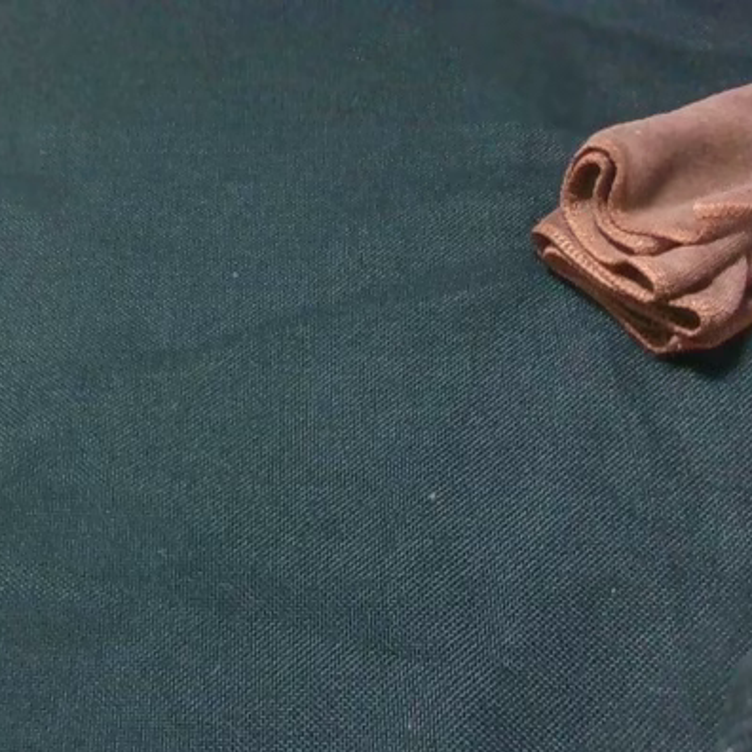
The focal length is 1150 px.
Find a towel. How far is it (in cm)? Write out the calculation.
Position in the image: (690, 230)
Edge pixels: (669, 112), (740, 333)
Size in pixels = √((740 - 669)² + (333 - 112)²) = 232 px
True size ≈ 8.6 cm
Distance from the camera = focal length · true size / size in pixels = 1150 · 8.6 / 232 = 42.6 cm
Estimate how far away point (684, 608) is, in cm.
37.5
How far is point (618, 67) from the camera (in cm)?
51.6
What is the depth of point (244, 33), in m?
0.547
